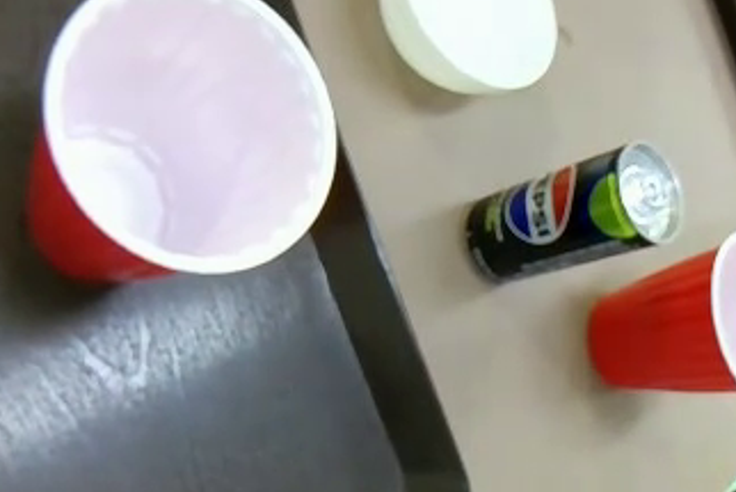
### is the dark drink can @ (x=572, y=207) thinner than 3 cm across
Return a boolean.
False

### How far away does the dark drink can @ (x=572, y=207) sit from the point where this was shot? (in centimeters) Roughly is fine.
41 cm

